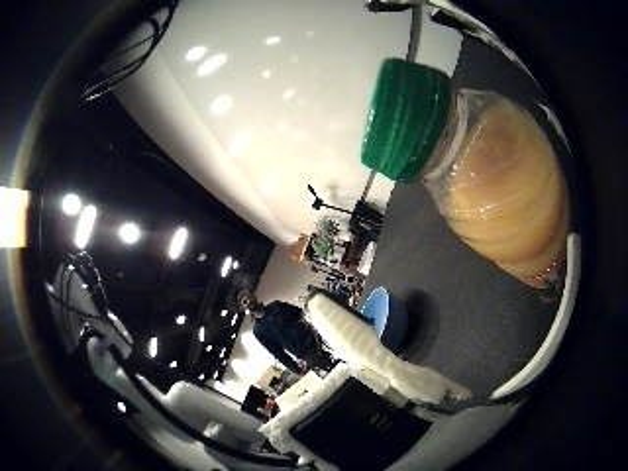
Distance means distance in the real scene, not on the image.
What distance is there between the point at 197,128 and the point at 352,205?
1575mm

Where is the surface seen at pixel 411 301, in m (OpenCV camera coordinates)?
(0.213, 0.150, 0.286)

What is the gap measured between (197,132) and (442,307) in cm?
186.5

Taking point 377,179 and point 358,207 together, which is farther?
point 358,207

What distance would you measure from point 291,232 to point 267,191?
1576 millimetres

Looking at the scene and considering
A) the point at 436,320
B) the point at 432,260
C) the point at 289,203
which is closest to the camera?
the point at 436,320

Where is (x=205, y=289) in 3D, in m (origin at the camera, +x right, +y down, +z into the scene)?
(-2.893, 1.480, 3.346)

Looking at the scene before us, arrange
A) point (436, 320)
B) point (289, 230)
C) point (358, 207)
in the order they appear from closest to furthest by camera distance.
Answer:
point (436, 320) < point (358, 207) < point (289, 230)

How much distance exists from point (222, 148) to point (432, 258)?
163.5cm

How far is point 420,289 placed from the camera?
10.62 inches

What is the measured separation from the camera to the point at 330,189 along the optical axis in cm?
121.5

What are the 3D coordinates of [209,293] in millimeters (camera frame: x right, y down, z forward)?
(-2779, 1578, 3353)

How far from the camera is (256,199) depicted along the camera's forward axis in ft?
7.006

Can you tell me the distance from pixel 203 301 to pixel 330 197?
13.545 feet

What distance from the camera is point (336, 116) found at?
0.602 m

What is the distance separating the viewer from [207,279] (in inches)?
134.65

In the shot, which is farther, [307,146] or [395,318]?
[307,146]

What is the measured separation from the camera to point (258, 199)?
6.904 ft

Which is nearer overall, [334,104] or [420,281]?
[420,281]

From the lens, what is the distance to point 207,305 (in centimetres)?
327.0

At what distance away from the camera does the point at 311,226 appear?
7.699 ft

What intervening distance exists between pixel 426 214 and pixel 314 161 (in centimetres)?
81.1

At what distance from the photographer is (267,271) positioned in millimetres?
5685
